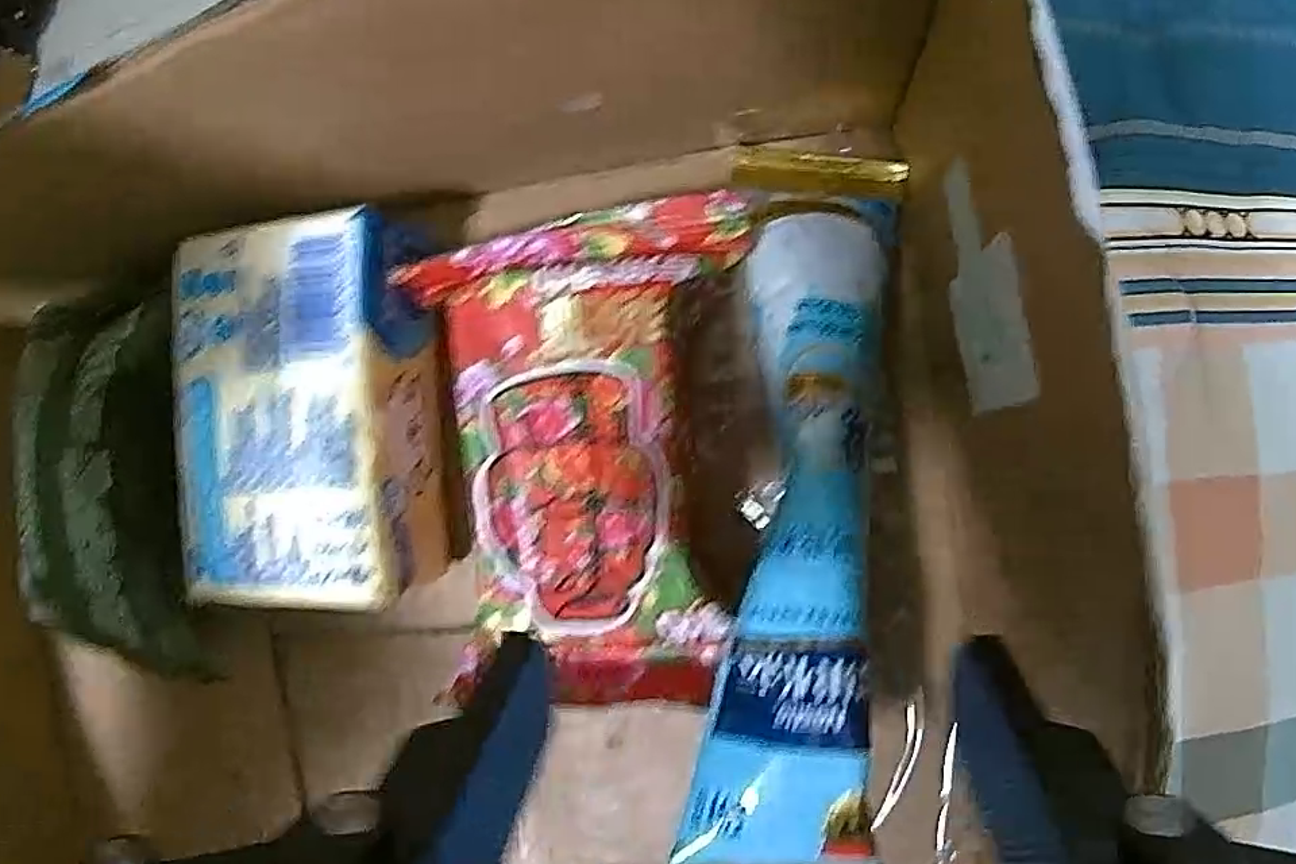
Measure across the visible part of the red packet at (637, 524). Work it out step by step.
Actual size ≈ 10.9 cm
Edges: (567, 220), (678, 700)
Size in pixels = √((678 - 567)² + (700 - 220)²) = 493 px
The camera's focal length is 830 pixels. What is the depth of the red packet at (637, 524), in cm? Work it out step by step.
Distance from the camera = focal length × actual size / size in pixels = 830 × 10.9 / 493 = 18.4 cm
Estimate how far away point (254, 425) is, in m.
0.168
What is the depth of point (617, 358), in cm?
17.3
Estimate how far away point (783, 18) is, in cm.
14.4
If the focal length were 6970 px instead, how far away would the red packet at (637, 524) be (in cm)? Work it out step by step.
Distance from the camera = focal length × actual size / size in pixels = 6970 × 10.9 / 493 = 154.1 cm
